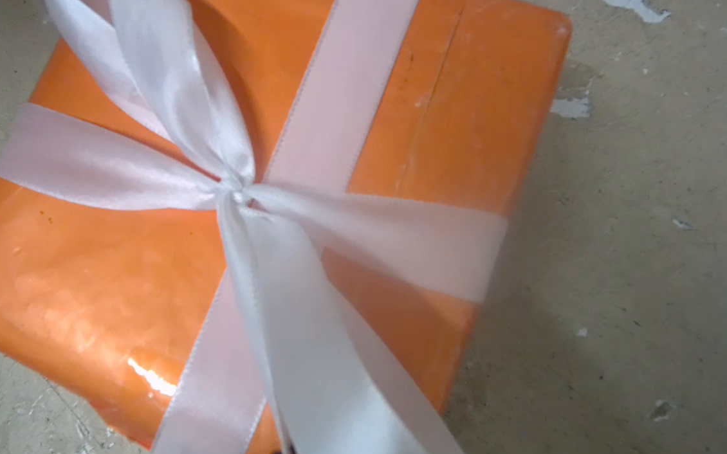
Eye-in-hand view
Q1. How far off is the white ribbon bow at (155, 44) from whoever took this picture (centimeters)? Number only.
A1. 10.4

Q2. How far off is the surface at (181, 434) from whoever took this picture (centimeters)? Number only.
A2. 9.7

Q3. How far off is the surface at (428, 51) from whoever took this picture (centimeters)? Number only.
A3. 11.9

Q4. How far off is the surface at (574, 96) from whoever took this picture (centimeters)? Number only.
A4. 21.1

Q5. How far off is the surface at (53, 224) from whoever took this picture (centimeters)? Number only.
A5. 10.0

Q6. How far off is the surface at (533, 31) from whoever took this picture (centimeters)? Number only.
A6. 12.4

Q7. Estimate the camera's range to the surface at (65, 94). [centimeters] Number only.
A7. 10.7

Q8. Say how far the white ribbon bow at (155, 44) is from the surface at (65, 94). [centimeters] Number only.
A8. 3.0

